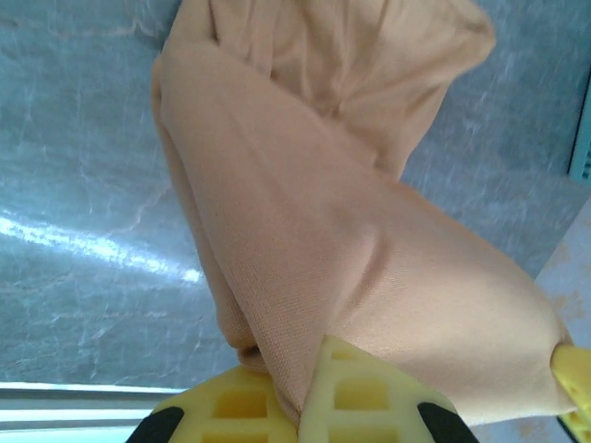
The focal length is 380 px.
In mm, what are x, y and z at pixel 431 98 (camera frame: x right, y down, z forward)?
(113, -102, 315)

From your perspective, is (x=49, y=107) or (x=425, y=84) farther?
(x=425, y=84)

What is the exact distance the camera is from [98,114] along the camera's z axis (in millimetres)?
213

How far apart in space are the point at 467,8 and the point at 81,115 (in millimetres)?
295

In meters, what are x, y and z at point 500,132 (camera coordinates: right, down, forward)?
(0.221, -0.096, 0.406)

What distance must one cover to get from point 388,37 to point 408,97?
0.053 meters

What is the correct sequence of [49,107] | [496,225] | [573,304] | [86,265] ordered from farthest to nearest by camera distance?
1. [573,304]
2. [496,225]
3. [86,265]
4. [49,107]

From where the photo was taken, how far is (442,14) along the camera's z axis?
287 millimetres

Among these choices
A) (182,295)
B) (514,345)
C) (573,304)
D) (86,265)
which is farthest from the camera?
(573,304)

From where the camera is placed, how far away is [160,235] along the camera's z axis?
26.1 cm

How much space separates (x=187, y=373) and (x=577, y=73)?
1.735 feet

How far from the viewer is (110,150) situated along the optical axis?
0.224m

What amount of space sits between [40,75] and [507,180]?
46.3cm

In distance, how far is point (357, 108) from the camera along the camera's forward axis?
0.287 m

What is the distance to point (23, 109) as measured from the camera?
0.196 metres

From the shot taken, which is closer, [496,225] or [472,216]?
[472,216]

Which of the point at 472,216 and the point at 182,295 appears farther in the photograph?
the point at 472,216

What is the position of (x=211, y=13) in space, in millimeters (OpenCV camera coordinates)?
(-48, -119, 216)

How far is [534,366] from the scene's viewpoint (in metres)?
0.182

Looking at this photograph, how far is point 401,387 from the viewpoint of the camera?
0.220 feet

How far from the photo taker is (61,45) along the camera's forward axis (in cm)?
19.3

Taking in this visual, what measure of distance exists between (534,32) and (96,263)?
44.0 centimetres

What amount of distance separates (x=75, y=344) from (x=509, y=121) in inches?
17.80
